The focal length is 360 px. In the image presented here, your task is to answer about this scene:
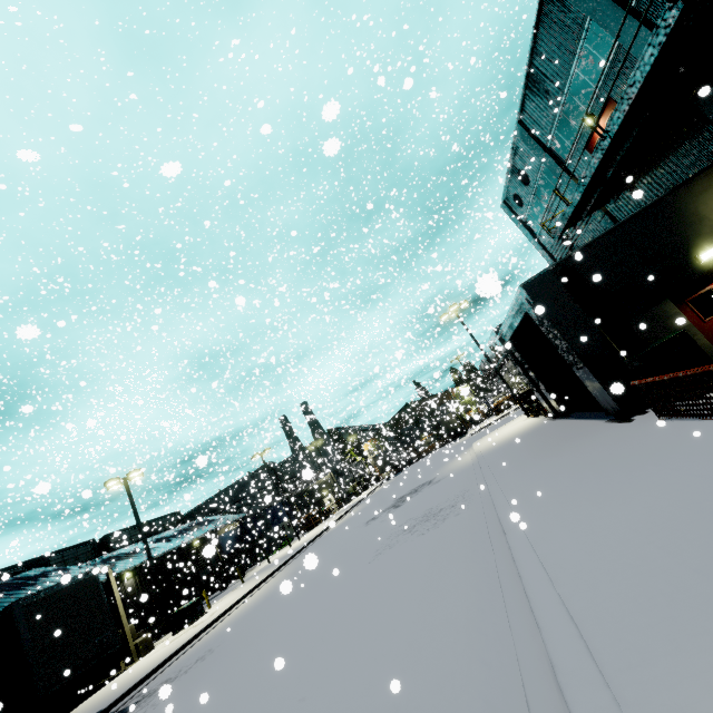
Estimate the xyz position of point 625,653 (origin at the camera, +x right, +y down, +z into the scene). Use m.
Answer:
(2.27, 2.50, 3.01)

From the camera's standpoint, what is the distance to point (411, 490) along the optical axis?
2556 centimetres

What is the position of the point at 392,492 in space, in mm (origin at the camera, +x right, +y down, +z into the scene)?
(3260, 12286, 32094)

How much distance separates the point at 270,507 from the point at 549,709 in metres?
50.8

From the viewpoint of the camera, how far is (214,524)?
42.7 meters

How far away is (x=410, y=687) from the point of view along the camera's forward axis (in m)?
4.64

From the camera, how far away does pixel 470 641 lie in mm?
4871

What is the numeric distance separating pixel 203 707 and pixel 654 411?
494 inches

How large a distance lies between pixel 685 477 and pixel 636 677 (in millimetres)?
3687

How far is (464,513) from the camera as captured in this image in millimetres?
11547

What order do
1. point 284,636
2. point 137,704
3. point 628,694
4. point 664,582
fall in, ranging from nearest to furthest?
point 628,694
point 664,582
point 284,636
point 137,704

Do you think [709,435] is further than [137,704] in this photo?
No

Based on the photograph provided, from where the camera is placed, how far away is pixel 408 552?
10.9 m

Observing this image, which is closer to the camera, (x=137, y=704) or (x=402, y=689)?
(x=402, y=689)

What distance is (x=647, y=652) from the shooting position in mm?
2902

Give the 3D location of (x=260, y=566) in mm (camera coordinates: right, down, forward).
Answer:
(-9554, 20820, 35344)

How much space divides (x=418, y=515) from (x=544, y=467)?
23.1 feet

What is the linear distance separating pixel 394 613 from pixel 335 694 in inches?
77.3

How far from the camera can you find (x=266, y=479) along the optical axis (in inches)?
2046

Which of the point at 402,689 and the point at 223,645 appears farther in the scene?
the point at 223,645

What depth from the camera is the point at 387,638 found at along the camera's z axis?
248 inches

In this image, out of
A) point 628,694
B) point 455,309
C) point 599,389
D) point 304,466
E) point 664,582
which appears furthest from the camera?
point 304,466

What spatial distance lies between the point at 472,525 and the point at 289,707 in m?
5.92
